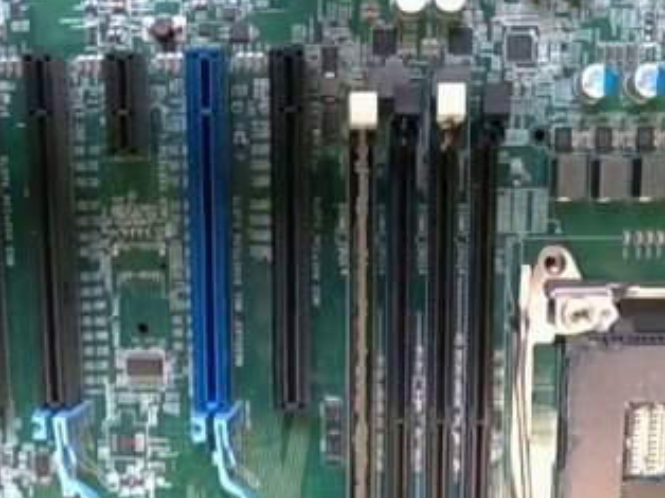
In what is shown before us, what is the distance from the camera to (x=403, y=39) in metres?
0.214

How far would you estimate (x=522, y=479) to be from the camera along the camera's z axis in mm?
218

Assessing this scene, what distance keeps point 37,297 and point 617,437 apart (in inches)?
6.13

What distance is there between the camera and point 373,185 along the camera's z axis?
21.4 centimetres

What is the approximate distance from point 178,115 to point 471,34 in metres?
0.076

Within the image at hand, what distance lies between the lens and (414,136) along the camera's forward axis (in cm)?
20.9

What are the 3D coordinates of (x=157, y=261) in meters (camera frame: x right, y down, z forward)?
(-0.046, 0.004, 0.217)

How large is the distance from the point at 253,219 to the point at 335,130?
31mm

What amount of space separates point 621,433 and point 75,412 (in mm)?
142

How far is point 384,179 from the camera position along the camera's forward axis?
8.43 inches

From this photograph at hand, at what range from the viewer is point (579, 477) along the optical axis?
21.8 cm

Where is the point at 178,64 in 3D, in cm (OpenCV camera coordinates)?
(-3.9, -4.6, 21.4)

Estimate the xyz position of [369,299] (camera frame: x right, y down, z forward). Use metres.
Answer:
(0.009, 0.013, 0.215)

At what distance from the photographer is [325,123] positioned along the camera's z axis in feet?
0.705

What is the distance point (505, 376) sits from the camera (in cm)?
21.7

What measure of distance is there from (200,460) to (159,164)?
7.9cm

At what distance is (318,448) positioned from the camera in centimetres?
21.9

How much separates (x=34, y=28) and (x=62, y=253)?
0.057 meters
